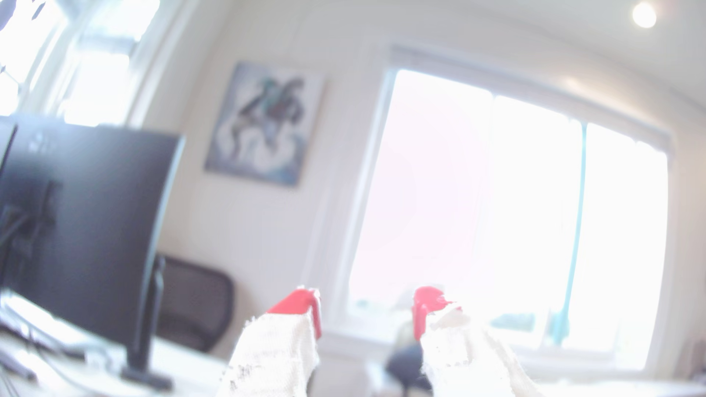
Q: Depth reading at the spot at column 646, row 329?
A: Depth: 6.7 feet.
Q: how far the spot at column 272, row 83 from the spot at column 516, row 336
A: Around 5.7 feet, point to point.
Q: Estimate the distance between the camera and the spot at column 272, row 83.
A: Maybe 7.1 feet.
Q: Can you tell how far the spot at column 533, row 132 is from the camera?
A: Looks like 7.3 feet.
